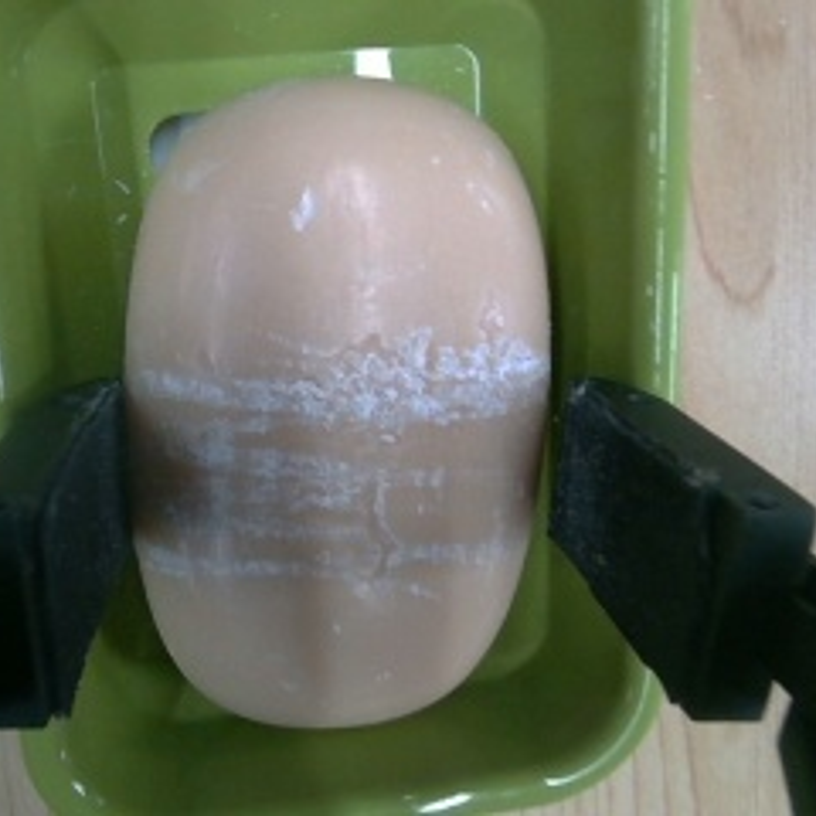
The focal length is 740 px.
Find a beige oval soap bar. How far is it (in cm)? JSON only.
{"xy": [341, 297], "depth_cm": 7.4}
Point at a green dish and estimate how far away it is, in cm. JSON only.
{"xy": [45, 79], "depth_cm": 9.5}
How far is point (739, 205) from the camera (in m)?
0.130
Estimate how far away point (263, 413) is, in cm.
7.7
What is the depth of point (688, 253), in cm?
13.0
